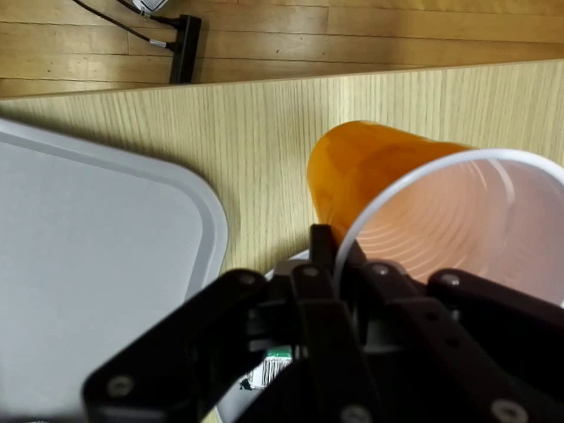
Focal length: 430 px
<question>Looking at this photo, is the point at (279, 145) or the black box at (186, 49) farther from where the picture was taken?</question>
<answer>the black box at (186, 49)</answer>
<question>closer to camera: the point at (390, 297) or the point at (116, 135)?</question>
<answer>the point at (390, 297)</answer>
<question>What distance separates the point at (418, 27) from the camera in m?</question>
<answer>1.021 m</answer>
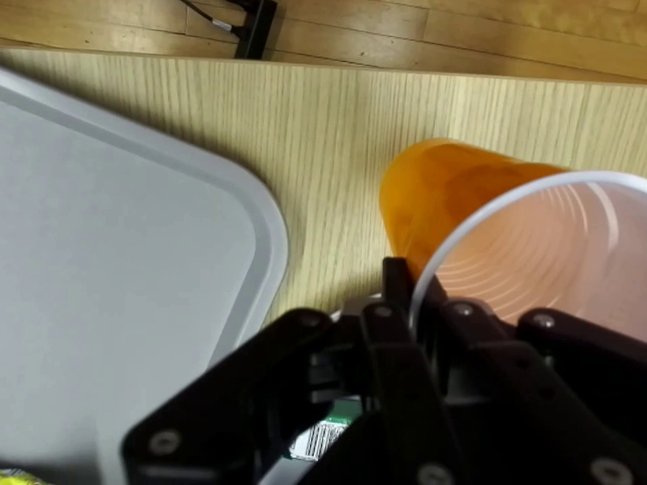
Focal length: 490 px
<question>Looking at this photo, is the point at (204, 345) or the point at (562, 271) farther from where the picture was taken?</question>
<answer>the point at (204, 345)</answer>
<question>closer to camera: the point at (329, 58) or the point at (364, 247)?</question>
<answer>the point at (364, 247)</answer>
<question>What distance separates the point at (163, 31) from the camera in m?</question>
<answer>0.913 m</answer>
